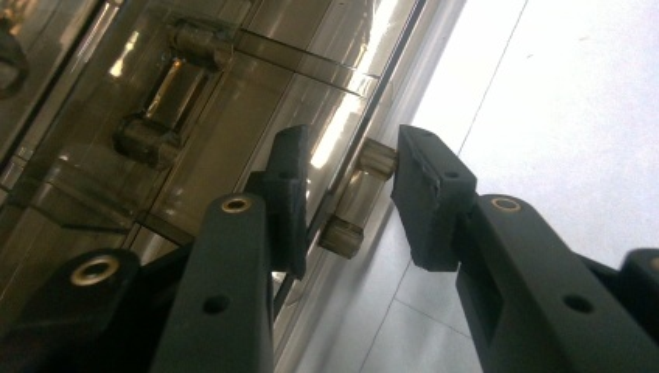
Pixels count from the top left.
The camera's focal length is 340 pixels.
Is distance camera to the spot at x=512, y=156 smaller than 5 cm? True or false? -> false
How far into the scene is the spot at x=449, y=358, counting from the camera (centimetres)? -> 10.1 cm
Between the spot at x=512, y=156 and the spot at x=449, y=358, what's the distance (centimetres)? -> 6.7 cm
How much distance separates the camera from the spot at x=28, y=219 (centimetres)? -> 6.2 cm
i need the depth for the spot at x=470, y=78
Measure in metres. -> 0.118 m
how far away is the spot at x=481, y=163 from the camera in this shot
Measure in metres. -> 0.112 m
